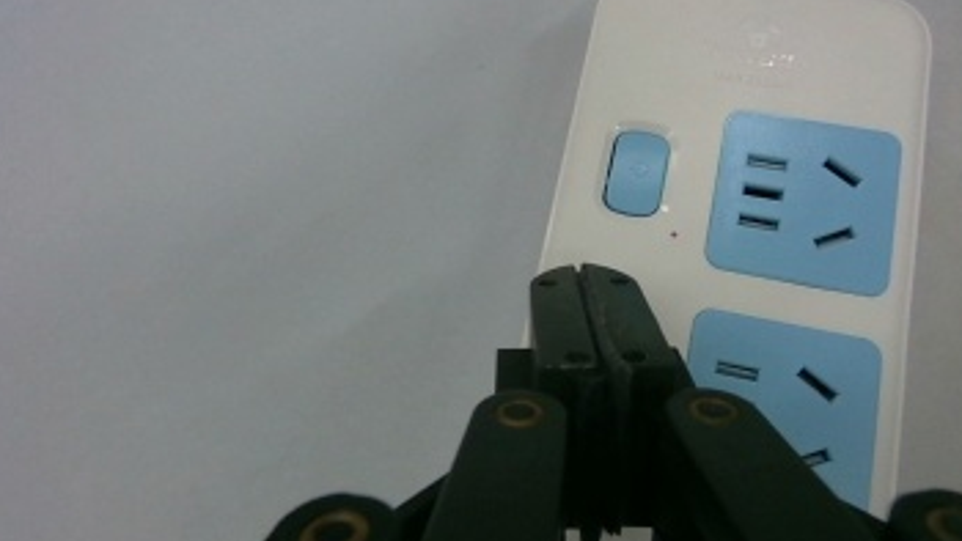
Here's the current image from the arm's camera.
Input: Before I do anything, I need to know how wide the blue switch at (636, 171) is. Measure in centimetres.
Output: ~1.2cm
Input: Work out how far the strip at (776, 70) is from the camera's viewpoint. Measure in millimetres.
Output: ~124mm
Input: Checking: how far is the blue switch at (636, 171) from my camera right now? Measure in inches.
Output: ~4.8in
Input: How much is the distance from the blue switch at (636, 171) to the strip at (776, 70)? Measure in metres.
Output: ~0.037m
